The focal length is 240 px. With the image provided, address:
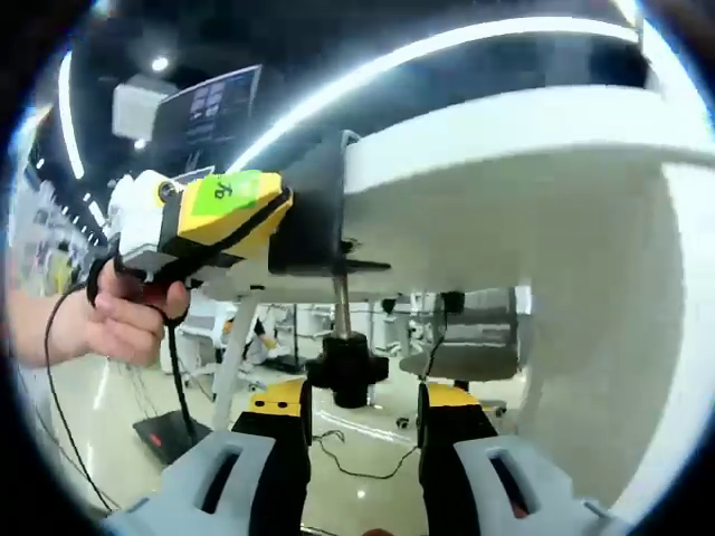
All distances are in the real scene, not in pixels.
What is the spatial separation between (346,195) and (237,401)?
5.101 feet

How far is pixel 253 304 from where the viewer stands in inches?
24.32

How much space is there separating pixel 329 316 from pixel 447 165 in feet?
11.045

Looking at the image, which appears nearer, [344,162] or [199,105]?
[344,162]

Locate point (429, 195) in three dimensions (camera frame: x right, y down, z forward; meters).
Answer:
(0.022, -0.026, 0.079)

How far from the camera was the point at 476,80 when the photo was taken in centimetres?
179.0

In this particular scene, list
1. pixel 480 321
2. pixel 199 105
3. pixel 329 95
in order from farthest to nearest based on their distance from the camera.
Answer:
pixel 329 95 → pixel 480 321 → pixel 199 105

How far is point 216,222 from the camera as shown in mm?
79

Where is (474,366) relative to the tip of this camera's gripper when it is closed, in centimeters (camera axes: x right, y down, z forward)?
(39.4, 31.8, 65.2)

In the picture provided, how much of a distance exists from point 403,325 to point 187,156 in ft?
4.071

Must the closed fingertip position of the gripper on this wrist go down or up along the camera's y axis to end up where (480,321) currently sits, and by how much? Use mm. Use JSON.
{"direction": "down", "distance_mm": 212}

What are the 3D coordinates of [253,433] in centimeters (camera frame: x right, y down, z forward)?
(-3.8, 5.5, 5.7)

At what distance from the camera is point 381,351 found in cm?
262.6

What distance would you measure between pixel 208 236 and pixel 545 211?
0.143 m

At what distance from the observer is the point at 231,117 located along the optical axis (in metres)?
0.658

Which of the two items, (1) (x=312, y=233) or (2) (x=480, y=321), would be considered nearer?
(1) (x=312, y=233)

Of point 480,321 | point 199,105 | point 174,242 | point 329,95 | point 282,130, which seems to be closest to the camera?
point 174,242

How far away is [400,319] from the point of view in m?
0.993

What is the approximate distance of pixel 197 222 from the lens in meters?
0.075

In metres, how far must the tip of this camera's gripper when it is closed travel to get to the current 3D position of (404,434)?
1.067

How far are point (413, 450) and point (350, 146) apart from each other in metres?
1.063

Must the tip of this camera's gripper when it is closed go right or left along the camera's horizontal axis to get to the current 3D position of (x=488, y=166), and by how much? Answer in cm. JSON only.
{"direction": "right", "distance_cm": 2.3}

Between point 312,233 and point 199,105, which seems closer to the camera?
point 312,233

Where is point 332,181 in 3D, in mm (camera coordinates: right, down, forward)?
(-13, -32, 82)

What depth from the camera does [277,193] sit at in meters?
0.086

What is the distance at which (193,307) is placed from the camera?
1.168 meters

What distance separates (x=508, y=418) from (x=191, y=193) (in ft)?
4.442
